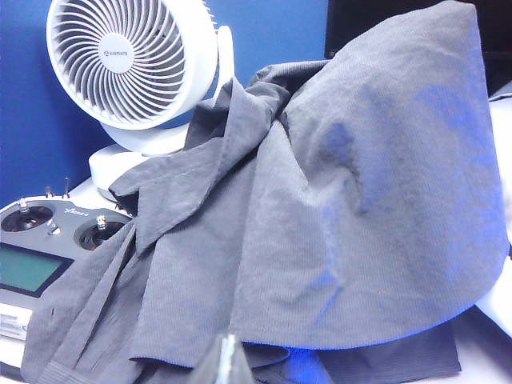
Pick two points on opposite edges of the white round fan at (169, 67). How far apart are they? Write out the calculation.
True span ≈ 22.2 cm
Edge pixels: (75, 101), (232, 46)
Span in the image = sqrt((232 - 75)^2 + (101 - 46)^2) = 166 px
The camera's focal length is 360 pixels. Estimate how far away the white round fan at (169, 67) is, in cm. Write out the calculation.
Depth = focal length * true span / span in the image = 360 * 22.2 / 166 = 48.1 cm
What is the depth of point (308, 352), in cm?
22.3
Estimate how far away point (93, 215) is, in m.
0.348
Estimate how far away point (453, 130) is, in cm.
22.9
